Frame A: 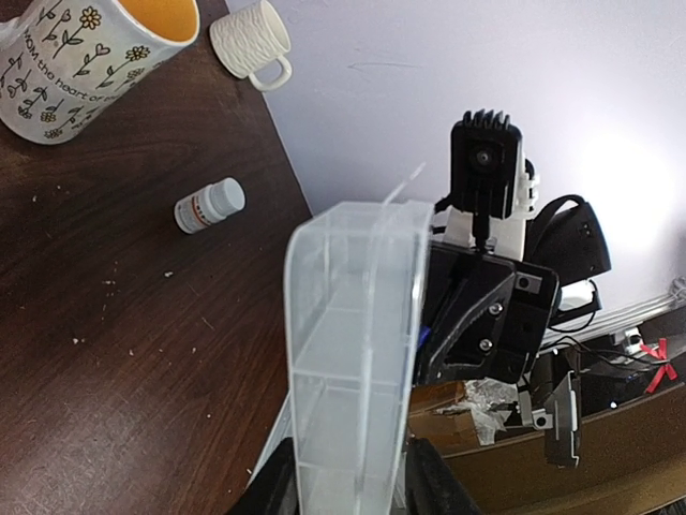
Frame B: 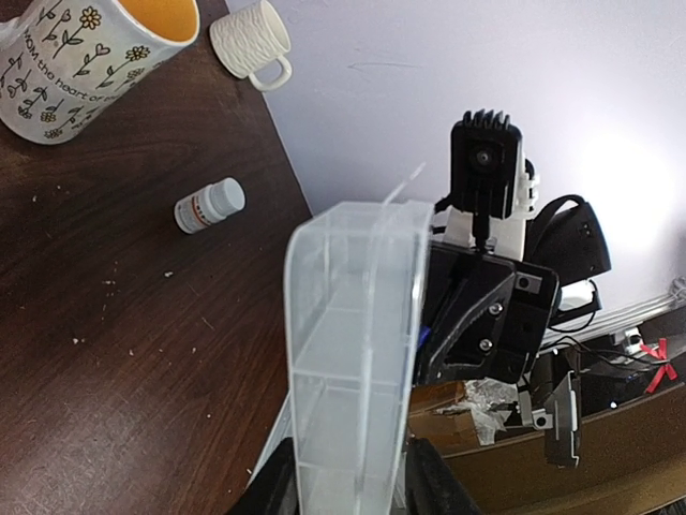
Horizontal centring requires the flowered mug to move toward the right.
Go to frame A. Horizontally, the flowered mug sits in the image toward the left.
